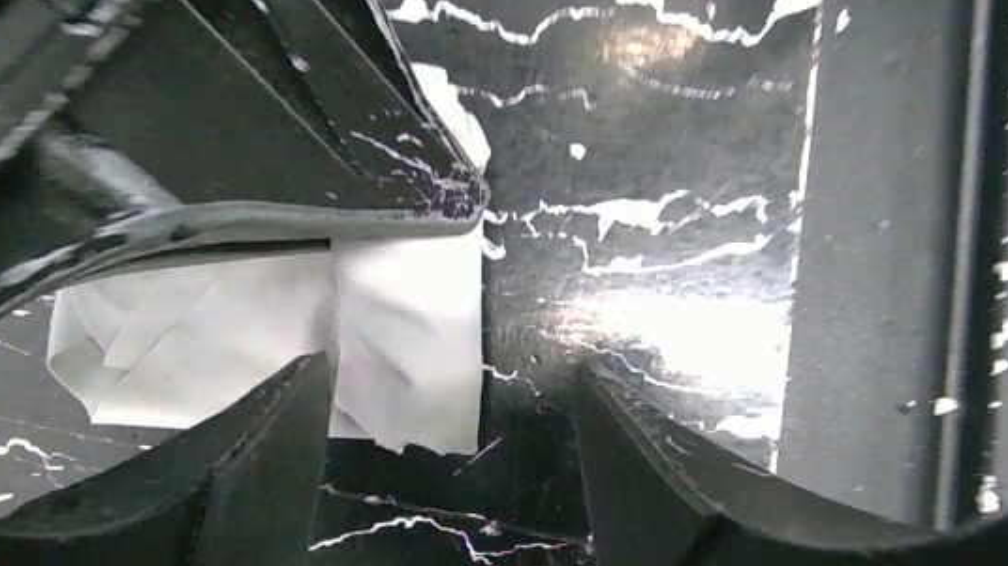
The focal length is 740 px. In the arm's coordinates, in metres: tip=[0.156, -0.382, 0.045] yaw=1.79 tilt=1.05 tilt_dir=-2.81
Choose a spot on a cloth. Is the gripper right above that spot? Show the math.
Cloth: pixel (153, 346)
Going straight down, the gripper lands at: (478, 387)
Gap right in the picture ~ -0.086 m
Gap up in the picture ~ 0.009 m
Picture right, in the arm's axes = (cos(yaw), sin(yaw)) = (cos(1.79), sin(1.79)) = (-0.217, 0.976)
Picture up, in the arm's axes = (-sin(yaw), cos(yaw)) = (-0.976, -0.217)
Move = gap right * picture right + gap up * picture up = -0.086 * (-0.217, 0.976) + 0.009 * (-0.976, -0.217) = (0.010, -0.086) m
Target = tip + move = (0.156, -0.382) + (0.010, -0.086) = (0.166, -0.468) m
Length of the move = sqrt(0.010**2 + (-0.086)**2) = 0.087 m
Lined up (within 0.02 m)? 0.087 >= 0.02, so no
